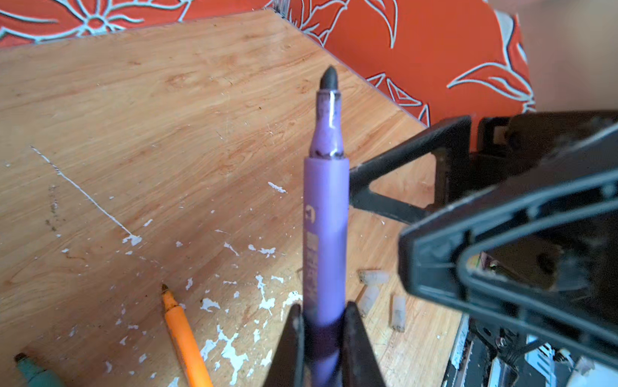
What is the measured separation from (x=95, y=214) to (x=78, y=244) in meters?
0.033

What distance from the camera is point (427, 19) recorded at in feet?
1.711

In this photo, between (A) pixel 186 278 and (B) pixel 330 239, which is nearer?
(B) pixel 330 239

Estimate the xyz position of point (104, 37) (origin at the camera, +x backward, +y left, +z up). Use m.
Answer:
(-0.440, 0.359, 0.257)

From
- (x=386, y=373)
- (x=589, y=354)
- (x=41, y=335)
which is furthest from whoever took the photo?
(x=386, y=373)

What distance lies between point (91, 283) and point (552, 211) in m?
0.344

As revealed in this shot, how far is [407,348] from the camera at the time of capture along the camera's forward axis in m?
0.303

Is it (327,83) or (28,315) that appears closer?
(327,83)

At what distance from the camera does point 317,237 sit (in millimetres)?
80

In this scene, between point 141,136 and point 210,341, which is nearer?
point 210,341

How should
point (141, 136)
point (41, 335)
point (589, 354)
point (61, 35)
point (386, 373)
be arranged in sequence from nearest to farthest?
point (589, 354) < point (41, 335) < point (386, 373) < point (141, 136) < point (61, 35)

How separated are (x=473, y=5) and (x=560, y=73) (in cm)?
51.9

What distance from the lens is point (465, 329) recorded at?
335 mm

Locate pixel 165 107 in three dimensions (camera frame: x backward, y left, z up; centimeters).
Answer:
(-39.5, 22.1, 12.6)

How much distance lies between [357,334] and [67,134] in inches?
16.78

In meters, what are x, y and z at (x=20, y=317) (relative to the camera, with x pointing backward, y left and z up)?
(-0.237, 0.246, -0.098)

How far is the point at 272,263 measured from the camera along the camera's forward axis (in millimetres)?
314

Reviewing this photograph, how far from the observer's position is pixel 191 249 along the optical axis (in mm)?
299

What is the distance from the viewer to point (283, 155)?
40.8cm

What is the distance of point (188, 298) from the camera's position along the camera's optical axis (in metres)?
0.275

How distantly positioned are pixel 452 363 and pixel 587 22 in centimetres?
34.2

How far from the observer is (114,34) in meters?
0.450

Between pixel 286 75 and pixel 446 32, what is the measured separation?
355 millimetres
